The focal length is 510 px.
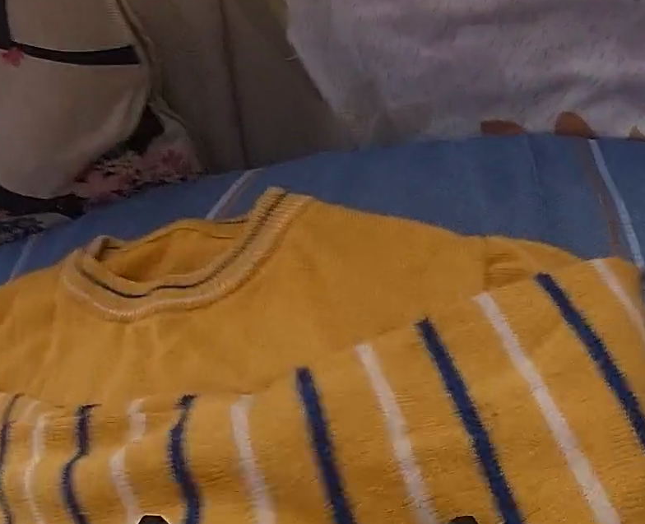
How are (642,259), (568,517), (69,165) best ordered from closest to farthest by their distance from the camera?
(568,517)
(642,259)
(69,165)

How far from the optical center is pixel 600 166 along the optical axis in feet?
0.745

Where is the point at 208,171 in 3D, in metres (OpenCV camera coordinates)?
(-0.088, -0.074, 0.393)

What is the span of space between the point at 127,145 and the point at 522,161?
24.6 cm

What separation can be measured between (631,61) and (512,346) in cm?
19.2

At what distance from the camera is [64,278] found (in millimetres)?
261

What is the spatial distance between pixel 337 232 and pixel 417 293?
0.047 m

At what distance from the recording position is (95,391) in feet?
0.639

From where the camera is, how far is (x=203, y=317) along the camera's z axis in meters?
0.203

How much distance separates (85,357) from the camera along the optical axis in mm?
215

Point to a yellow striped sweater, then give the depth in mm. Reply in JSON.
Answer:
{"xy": [318, 484], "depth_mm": 123}

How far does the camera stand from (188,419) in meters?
0.151

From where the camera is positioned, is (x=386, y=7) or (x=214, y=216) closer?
(x=386, y=7)

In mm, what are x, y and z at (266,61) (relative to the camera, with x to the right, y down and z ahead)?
(-37, -141, 330)

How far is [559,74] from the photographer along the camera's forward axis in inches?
9.49

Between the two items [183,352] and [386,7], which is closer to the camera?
[183,352]

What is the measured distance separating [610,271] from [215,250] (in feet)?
0.542

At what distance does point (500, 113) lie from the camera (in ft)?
0.895
